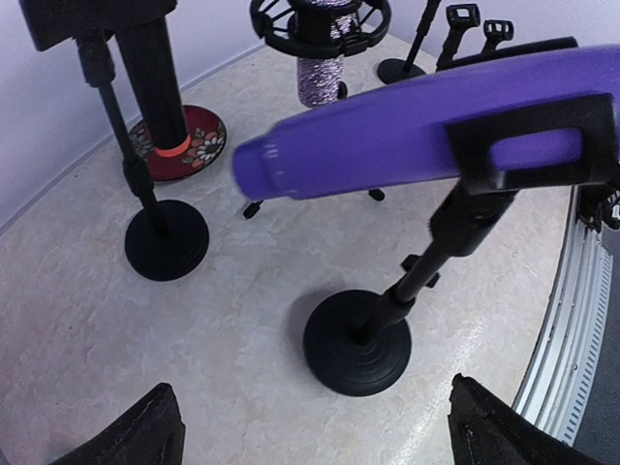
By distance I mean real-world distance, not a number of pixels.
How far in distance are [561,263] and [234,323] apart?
1.690 ft

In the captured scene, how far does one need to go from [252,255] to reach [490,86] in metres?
0.364

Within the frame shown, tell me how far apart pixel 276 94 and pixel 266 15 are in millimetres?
390

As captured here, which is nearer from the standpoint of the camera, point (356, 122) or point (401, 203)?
point (356, 122)

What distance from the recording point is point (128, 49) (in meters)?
0.175

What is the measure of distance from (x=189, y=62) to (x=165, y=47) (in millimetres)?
429

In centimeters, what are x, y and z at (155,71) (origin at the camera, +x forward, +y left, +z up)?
(19.7, 10.5, 10.9)

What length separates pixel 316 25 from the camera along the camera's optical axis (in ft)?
0.617

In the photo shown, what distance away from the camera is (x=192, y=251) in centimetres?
39.2

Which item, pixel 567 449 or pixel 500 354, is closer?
pixel 567 449

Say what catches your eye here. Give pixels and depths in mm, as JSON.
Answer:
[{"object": "black stand", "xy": [358, 339], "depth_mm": 338}]

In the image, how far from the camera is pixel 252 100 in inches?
21.94

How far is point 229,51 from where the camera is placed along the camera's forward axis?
61.8cm

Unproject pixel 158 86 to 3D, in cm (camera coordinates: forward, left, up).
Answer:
(20.9, 10.7, 10.2)

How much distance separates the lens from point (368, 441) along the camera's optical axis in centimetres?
31.6

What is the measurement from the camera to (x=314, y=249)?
1.397 ft

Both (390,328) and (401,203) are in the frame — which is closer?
(390,328)

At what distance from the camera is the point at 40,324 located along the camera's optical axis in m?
0.323
